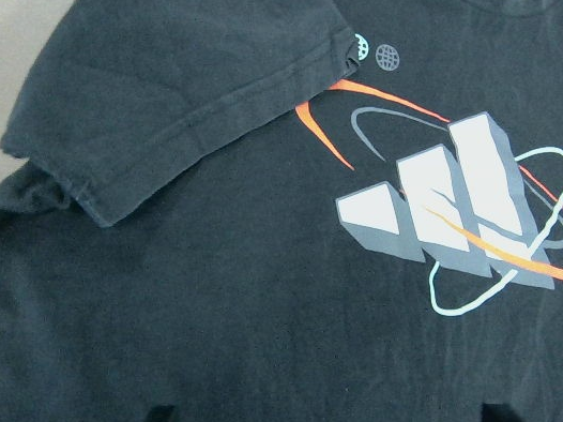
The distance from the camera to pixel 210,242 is 0.263 m.
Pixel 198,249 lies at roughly 0.260 m from the camera.
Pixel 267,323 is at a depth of 0.262 m.
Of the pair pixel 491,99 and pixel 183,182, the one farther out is pixel 491,99.
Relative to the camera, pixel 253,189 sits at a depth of 0.278 m.
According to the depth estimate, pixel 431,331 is 0.290 m from the camera.
